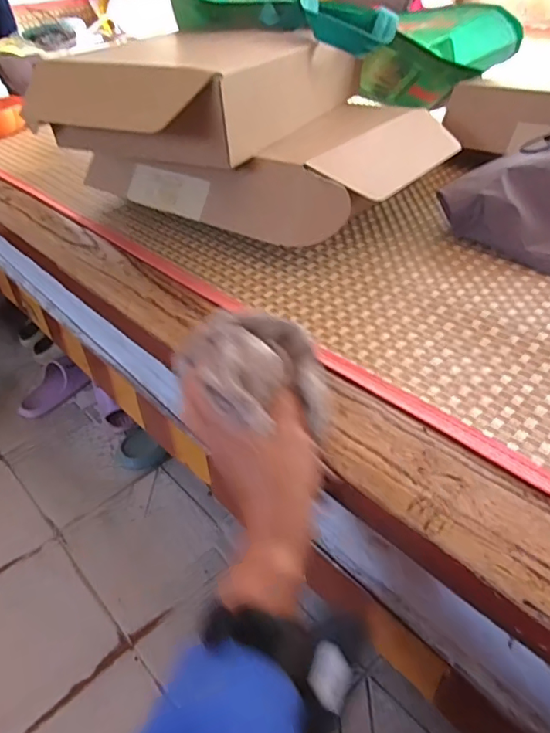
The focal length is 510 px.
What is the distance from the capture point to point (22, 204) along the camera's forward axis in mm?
729

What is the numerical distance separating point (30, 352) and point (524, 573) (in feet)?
4.82

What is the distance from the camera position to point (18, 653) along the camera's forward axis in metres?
0.85

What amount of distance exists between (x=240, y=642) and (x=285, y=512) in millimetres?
77

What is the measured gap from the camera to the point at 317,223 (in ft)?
1.71

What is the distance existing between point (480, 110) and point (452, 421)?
532 millimetres

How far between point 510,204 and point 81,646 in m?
0.92

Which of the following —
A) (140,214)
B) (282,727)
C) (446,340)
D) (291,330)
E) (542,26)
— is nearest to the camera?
(282,727)

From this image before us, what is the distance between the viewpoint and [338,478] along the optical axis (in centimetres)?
34.2

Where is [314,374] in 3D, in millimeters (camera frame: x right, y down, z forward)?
(29, 6, 373)

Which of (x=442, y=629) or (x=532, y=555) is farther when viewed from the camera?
(x=442, y=629)

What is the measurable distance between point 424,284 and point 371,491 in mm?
245

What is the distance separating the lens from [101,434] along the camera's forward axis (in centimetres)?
123.4

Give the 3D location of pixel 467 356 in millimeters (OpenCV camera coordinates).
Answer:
(159, -8, 419)

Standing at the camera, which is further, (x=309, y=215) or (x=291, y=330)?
(x=309, y=215)

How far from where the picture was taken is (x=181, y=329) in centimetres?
46.9

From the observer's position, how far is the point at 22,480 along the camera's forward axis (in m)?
1.16

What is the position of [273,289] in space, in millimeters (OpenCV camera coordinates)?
(-1, -79, 515)

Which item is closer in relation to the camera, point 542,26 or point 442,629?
point 442,629

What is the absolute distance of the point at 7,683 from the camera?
0.81m

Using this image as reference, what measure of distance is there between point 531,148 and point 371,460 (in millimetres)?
448

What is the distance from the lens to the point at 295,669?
0.940 feet

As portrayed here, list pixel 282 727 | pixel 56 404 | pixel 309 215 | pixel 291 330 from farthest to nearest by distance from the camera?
pixel 56 404 → pixel 309 215 → pixel 291 330 → pixel 282 727
